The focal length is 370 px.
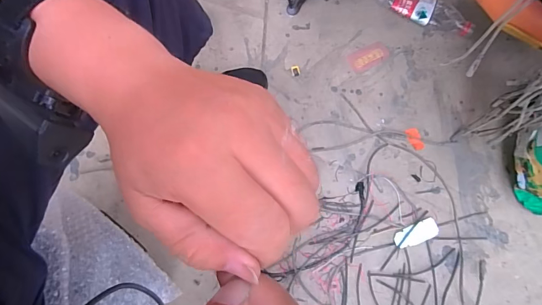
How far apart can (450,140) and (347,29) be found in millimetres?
332

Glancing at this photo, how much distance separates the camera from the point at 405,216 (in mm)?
753

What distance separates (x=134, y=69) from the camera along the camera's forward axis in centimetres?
17.4

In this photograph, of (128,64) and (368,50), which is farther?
(368,50)

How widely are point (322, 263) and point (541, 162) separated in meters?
0.426

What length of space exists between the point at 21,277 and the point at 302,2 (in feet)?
2.410

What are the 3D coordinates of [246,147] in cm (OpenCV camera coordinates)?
(-0.9, -0.2, 14.4)

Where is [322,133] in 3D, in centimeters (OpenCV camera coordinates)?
(11.1, -4.0, 79.1)

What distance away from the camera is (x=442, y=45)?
2.721ft

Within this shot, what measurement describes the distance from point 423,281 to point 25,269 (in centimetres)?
66.8

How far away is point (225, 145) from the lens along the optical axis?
14.0cm

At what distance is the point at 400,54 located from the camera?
2.705ft

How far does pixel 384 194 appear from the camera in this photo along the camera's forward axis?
2.504ft

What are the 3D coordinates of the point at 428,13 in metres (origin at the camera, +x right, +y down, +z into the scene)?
(0.345, -0.304, 0.806)

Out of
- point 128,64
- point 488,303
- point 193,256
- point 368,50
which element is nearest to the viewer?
point 193,256

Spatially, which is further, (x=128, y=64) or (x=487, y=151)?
(x=487, y=151)

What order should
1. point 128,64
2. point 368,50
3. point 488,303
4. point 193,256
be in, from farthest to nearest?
point 368,50 > point 488,303 > point 128,64 > point 193,256

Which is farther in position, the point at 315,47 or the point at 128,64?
the point at 315,47

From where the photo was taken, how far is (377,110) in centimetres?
80.2

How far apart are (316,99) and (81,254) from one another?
21.07 inches

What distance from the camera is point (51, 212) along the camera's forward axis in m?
0.530

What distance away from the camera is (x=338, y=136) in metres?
0.790
